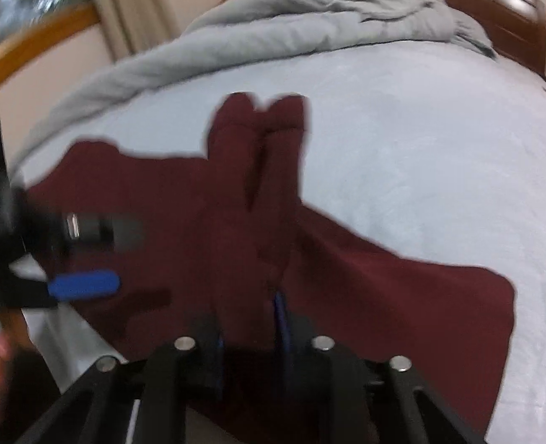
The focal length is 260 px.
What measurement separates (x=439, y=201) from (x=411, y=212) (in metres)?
0.045

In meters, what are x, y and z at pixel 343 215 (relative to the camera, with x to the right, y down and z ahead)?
(0.068, -0.006, 0.241)

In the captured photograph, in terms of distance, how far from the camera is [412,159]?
286 mm

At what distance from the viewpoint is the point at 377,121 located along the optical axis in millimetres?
349

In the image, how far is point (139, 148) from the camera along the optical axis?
36.6 cm

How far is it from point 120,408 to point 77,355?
197mm

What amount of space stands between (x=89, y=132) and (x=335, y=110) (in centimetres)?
51.1

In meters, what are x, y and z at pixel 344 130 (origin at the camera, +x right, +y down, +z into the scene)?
(0.103, -0.130, 0.337)

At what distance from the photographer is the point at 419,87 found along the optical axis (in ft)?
1.431

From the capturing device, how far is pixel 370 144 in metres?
0.310

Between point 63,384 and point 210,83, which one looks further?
point 210,83

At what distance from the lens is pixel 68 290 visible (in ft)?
0.317

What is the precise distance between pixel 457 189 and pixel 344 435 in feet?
0.995

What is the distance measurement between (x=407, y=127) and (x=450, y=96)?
0.798 ft

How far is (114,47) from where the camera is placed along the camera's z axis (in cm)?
83.4

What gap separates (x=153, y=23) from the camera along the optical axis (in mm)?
889

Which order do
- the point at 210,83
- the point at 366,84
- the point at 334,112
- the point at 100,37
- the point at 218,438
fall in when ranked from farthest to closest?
the point at 100,37, the point at 210,83, the point at 366,84, the point at 334,112, the point at 218,438

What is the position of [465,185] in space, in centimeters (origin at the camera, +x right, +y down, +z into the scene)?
(24.1, -4.8, 25.0)

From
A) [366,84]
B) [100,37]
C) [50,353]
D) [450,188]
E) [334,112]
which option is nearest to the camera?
[50,353]

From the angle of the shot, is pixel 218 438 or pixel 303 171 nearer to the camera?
pixel 218 438

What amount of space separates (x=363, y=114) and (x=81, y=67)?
1.224 m

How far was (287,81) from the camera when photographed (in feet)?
1.557

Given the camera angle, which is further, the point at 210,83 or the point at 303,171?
the point at 210,83
